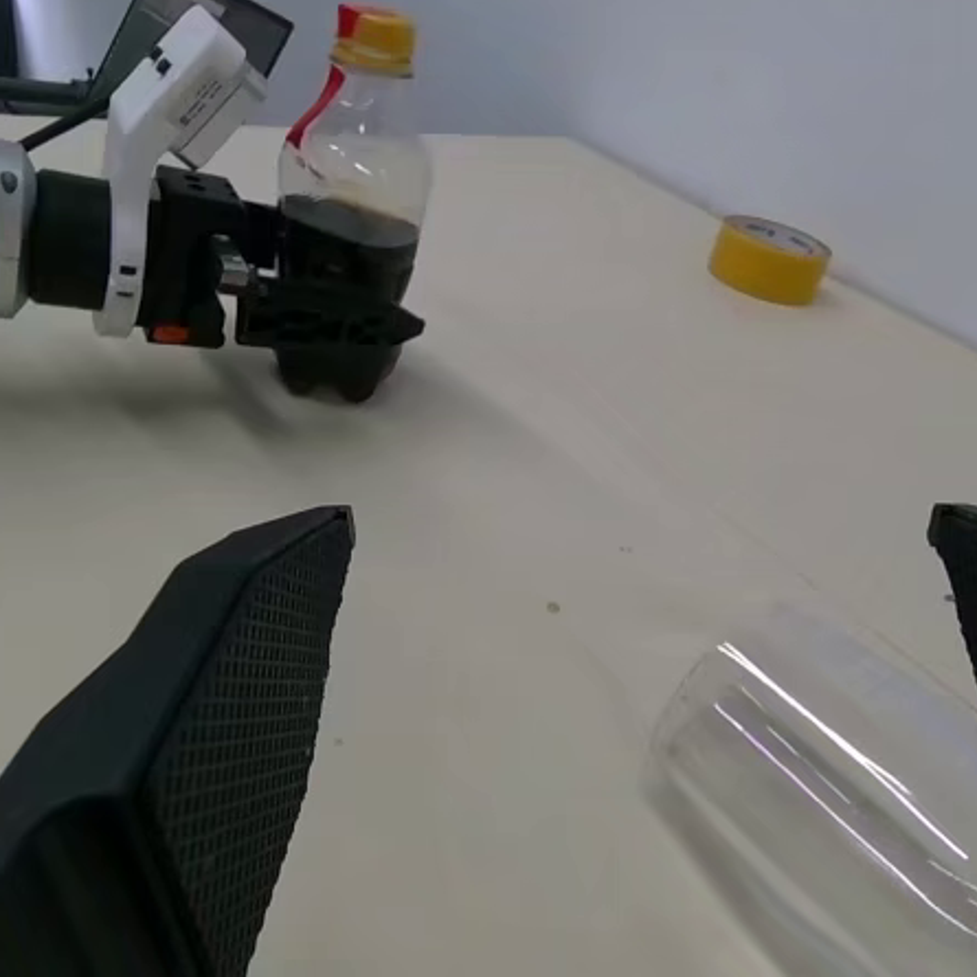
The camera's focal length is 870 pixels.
Input: The yellow cap @ (x=374, y=34) — how wide is it in reality?
[A] 45 millimetres
[B] 26 millimetres
[C] 136 millimetres
[D] 79 millimetres
Output: B
Input: From where this photo was taken, how far away is the yellow cap @ (x=374, y=34)?
[A] 195 millimetres
[B] 308 millimetres
Output: B
